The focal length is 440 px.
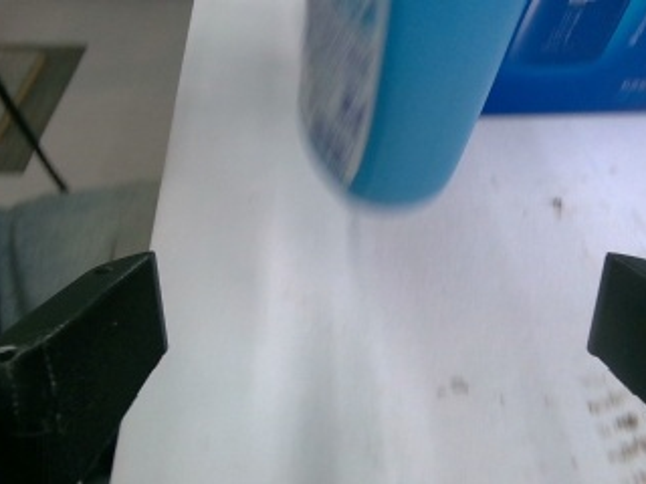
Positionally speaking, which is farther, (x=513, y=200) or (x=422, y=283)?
(x=513, y=200)

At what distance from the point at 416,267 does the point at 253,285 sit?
94mm

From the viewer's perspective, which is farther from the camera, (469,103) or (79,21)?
(79,21)

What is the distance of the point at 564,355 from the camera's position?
22.2cm

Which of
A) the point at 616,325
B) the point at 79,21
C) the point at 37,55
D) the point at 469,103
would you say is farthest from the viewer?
the point at 79,21

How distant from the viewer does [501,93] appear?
310mm

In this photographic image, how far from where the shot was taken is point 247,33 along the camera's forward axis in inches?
15.48

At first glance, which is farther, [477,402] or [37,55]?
[37,55]

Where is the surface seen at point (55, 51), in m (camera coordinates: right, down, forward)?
(-0.872, -0.623, 1.444)

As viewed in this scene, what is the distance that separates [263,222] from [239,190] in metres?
0.032

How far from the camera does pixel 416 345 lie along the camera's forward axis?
225 mm

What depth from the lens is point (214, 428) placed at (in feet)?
0.666

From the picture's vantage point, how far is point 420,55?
0.111m

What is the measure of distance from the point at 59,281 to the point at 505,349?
0.327 m

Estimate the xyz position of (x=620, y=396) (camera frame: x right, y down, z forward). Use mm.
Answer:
(146, 76, 210)

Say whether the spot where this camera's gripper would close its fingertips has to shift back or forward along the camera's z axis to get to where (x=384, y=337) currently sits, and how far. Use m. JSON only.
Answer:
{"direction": "forward", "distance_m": 0.116}

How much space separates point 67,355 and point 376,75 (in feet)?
0.316

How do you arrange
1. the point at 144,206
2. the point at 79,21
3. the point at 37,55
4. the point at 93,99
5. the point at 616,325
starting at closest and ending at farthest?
the point at 616,325 < the point at 144,206 < the point at 93,99 < the point at 37,55 < the point at 79,21

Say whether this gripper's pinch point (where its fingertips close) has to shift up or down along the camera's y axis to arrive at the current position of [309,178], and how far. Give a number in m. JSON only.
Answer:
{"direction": "up", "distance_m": 0.049}

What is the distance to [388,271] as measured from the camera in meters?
0.251

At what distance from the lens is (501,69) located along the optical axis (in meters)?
0.293

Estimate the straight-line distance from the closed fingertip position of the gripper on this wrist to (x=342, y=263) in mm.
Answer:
142

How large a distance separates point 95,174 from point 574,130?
1113 mm

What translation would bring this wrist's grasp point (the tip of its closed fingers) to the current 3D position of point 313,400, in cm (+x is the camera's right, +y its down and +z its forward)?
(-1.6, 7.0, 9.8)

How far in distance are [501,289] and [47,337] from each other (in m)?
0.230

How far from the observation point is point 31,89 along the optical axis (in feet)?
4.351

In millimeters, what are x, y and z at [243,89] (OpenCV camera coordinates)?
(-62, -120, 346)
